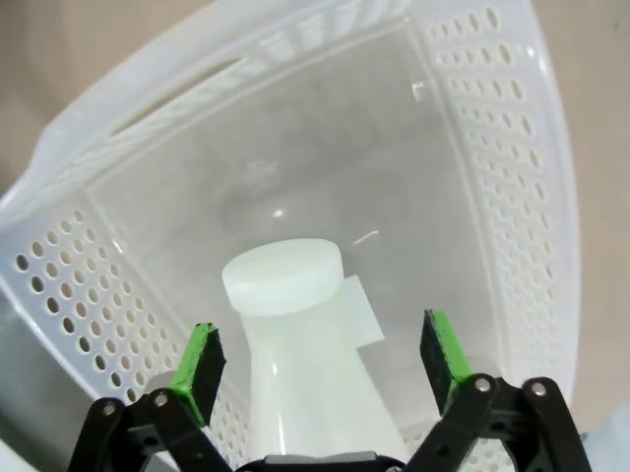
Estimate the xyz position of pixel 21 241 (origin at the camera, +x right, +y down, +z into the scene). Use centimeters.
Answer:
(-12.6, -0.1, 11.5)

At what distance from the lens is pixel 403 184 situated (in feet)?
0.561

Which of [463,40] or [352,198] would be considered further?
[352,198]

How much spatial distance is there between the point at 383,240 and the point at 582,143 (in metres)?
0.133

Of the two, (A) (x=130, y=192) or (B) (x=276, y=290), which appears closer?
(B) (x=276, y=290)

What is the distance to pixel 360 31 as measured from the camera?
0.452 feet

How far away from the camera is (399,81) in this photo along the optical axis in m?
0.149

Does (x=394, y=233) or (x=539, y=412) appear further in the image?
(x=394, y=233)

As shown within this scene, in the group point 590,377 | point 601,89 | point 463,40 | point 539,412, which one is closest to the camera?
point 539,412

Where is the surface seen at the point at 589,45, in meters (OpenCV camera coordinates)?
(0.152, -0.110, 0.132)

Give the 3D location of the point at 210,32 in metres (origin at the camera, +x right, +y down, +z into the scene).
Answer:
(-0.027, -0.054, 0.078)

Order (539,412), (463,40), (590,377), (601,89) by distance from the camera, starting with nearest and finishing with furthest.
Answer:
(539,412) < (463,40) < (601,89) < (590,377)

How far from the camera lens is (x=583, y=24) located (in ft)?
0.417

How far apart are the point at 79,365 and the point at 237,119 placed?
0.135m

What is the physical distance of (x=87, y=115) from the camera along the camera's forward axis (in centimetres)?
8.4

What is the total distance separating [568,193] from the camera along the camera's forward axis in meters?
0.094

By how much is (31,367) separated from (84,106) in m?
0.284

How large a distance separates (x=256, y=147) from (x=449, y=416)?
0.136 m

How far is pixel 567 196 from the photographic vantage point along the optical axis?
0.310ft

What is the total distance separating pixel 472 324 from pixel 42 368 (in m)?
0.345

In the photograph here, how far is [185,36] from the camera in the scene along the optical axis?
7.7 cm

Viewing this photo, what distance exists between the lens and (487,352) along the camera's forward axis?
0.225 meters

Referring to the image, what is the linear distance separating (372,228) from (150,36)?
14.7 centimetres
